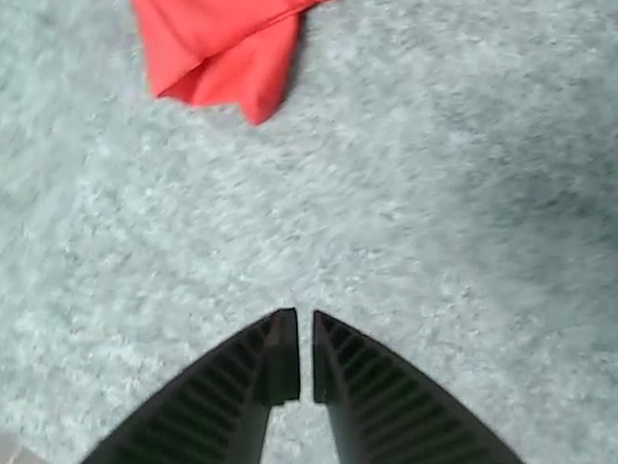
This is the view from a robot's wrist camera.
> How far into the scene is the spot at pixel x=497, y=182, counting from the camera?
Around 7.9 in
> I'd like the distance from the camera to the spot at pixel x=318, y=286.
Around 8.7 in
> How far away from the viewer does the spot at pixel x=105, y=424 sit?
Around 9.7 in
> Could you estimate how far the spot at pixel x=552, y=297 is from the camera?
Around 8.0 in
